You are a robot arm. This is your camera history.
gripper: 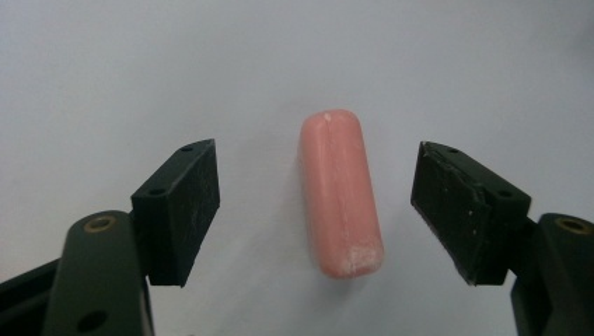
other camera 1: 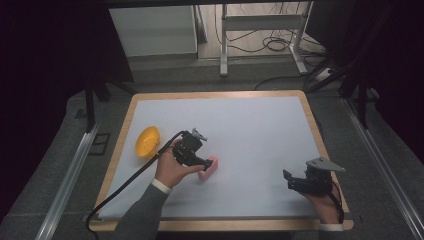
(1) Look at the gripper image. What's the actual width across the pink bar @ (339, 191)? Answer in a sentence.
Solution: I'd put it at 31 mm.
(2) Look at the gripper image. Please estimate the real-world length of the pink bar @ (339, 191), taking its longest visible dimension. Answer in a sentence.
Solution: It's 74 mm long.
